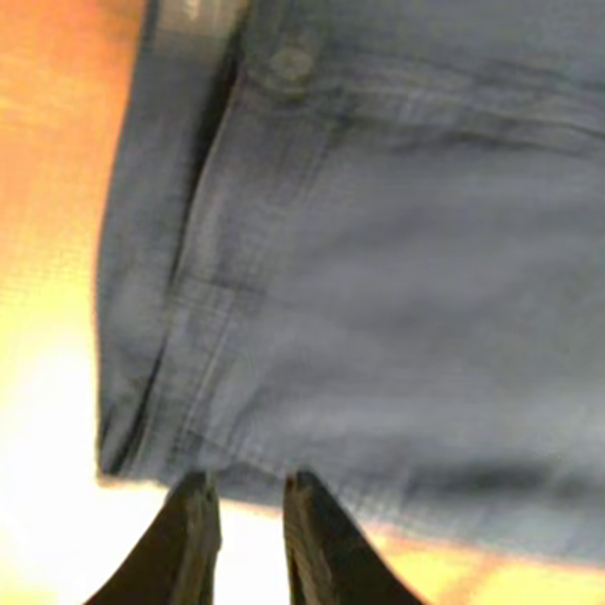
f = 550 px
**Question:** To center the gripper on the denim at column 466, row 271, go left or right?
**Answer:** Hmm, right.

**Question:** find the forward offset of the denim at column 466, row 271 from the fingertips along the gripper's axis
(Unit: meters) A rough figure will do.
**Answer:** 0.17 metres ahead.

